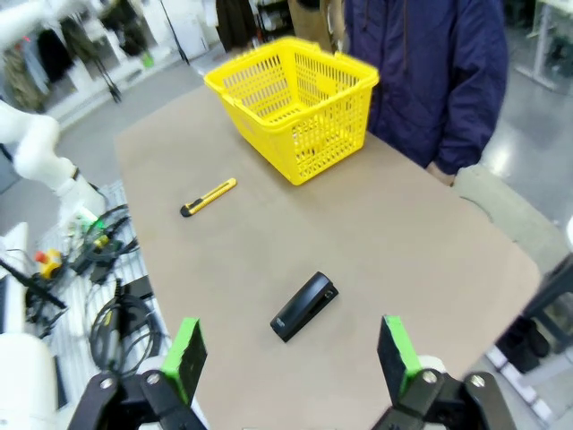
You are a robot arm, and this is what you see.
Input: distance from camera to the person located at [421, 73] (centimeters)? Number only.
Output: 65.2
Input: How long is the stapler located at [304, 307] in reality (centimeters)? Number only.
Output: 11.4
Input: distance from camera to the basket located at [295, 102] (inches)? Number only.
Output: 33.9
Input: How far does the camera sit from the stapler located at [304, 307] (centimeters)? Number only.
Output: 47.0
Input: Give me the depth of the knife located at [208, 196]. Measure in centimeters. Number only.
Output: 71.3
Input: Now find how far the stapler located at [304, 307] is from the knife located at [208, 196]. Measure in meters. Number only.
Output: 0.366
